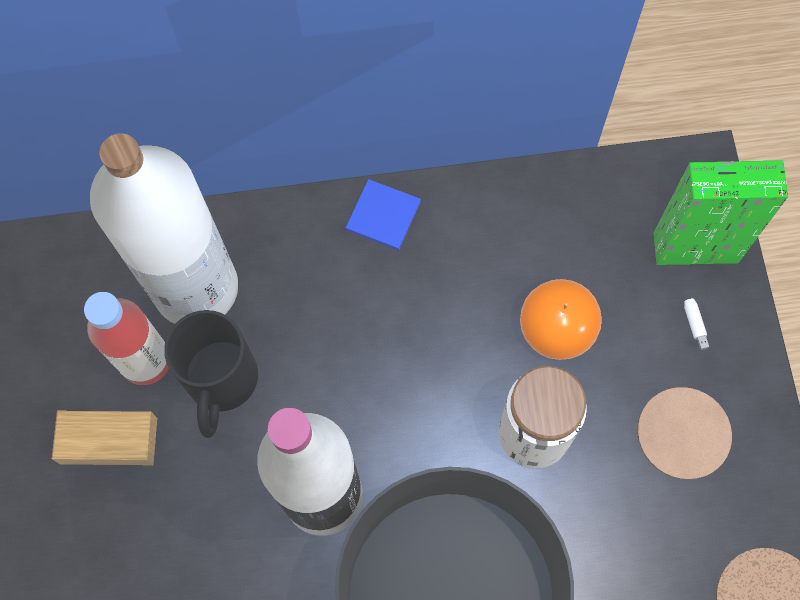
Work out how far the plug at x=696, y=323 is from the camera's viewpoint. 1.13 m
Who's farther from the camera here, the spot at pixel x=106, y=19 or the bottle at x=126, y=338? the spot at pixel x=106, y=19
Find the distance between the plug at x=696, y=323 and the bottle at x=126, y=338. 0.55 m
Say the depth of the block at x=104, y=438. 1.08 m
